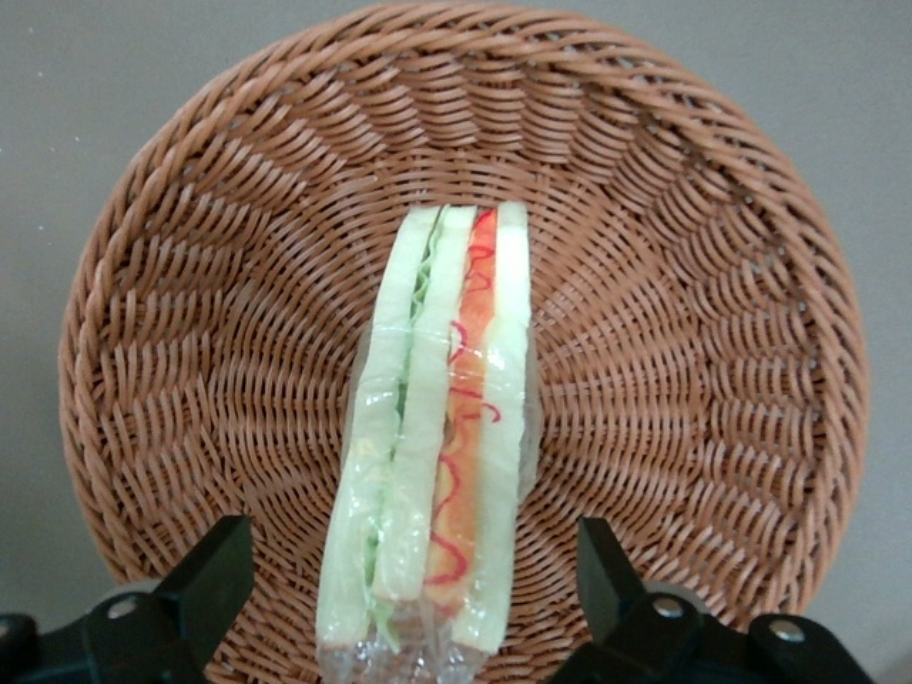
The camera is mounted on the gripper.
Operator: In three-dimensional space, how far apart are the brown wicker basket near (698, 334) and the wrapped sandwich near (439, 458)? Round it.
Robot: 14 cm
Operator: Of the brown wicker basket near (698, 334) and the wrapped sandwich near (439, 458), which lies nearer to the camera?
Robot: the wrapped sandwich
